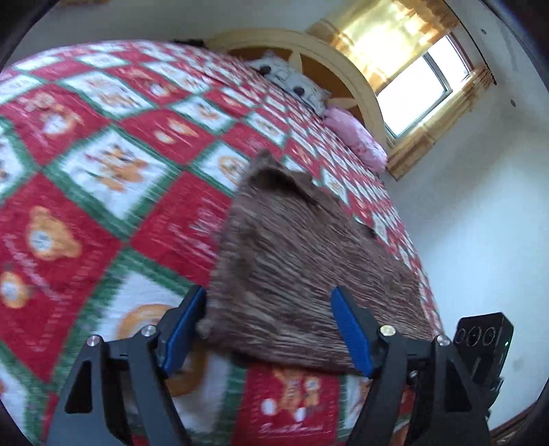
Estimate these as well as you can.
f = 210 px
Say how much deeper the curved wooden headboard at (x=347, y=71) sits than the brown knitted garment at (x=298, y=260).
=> By about 98.4 cm.
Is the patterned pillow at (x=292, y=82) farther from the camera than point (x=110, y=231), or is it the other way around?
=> That would be the patterned pillow at (x=292, y=82).
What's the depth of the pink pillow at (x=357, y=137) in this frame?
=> The camera is 118.3 cm from the pink pillow at (x=357, y=137).
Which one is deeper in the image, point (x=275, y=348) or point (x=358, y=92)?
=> point (x=358, y=92)
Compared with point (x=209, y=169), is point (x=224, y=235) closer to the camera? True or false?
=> true
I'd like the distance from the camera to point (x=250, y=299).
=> Close to 12.0 cm.
